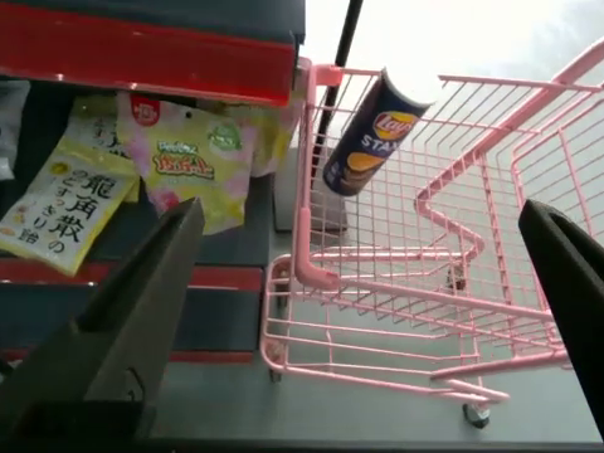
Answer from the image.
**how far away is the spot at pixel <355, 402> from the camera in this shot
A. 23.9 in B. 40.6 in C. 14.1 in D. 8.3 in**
B

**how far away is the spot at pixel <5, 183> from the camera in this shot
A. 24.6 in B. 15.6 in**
A

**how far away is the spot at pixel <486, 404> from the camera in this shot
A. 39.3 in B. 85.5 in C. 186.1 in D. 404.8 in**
A

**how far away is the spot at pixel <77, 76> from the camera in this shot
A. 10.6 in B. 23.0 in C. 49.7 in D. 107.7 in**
A

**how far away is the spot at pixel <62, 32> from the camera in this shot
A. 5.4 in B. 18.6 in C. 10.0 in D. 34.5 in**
C

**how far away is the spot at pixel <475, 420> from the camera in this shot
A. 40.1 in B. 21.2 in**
A

